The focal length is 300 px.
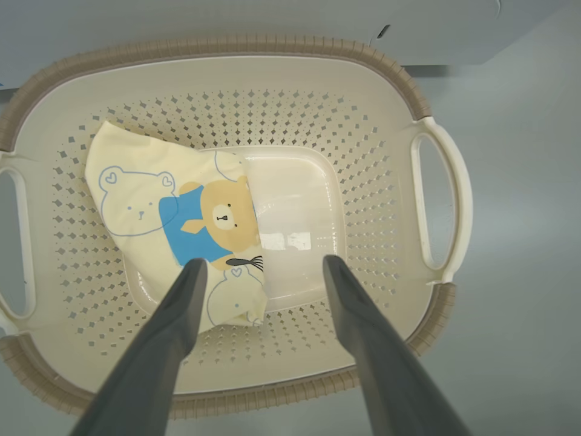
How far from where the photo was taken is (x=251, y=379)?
0.561 feet

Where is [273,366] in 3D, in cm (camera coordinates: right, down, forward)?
(-1.0, 9.4, 18.2)

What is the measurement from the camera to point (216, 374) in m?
0.17

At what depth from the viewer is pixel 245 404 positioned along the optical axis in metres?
0.15

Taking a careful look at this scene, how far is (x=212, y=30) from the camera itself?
19.2cm

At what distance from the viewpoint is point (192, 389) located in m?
0.16

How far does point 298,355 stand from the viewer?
190 millimetres

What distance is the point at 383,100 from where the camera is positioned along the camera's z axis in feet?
0.65

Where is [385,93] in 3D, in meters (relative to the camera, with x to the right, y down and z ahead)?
(0.059, -0.078, 0.195)

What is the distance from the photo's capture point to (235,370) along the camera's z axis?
0.18m

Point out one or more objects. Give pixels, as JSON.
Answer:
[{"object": "garment", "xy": [158, 212]}, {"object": "basket", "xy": [213, 48]}]
